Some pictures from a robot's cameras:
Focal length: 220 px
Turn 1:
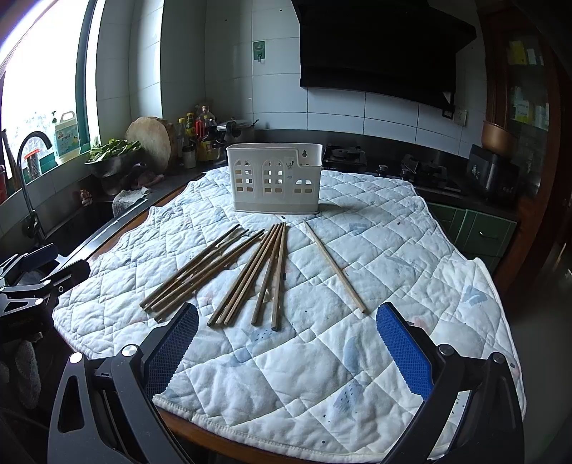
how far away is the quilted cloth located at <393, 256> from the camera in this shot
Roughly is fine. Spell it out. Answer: three hundred forty-two millimetres
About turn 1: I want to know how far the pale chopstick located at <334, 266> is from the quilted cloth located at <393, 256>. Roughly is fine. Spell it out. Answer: one hundred fourteen millimetres
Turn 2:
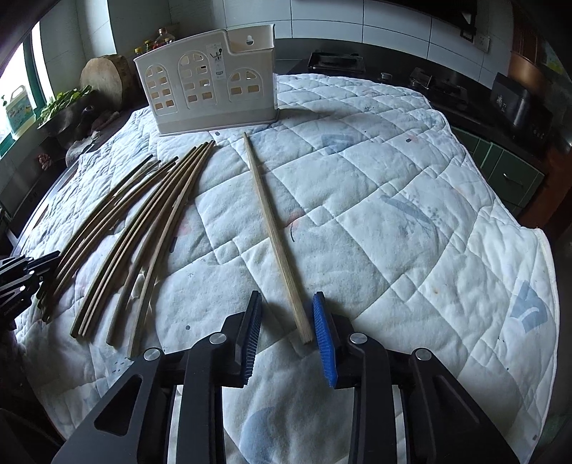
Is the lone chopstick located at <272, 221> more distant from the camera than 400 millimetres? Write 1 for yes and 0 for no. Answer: 0
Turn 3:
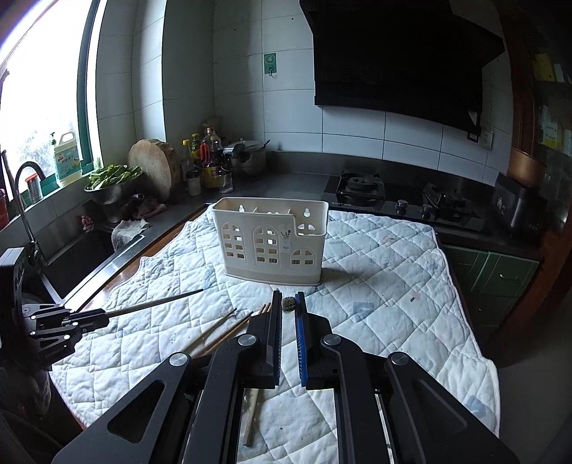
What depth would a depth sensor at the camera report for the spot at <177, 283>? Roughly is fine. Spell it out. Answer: four hundred four millimetres
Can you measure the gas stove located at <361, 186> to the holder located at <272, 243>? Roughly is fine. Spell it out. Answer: six hundred nineteen millimetres
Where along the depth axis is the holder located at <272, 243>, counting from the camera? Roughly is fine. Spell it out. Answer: three hundred sixty millimetres
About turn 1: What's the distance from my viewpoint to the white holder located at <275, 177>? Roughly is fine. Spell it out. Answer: four hundred twenty-four millimetres
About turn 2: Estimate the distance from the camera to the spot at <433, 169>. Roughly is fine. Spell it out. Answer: one hundred ninety-nine millimetres
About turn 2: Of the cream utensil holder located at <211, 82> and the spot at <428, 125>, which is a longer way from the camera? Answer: the spot at <428, 125>
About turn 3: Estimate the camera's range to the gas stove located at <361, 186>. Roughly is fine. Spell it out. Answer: eight hundred thirty-one millimetres
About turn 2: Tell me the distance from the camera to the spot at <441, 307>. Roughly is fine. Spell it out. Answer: one hundred fourteen millimetres
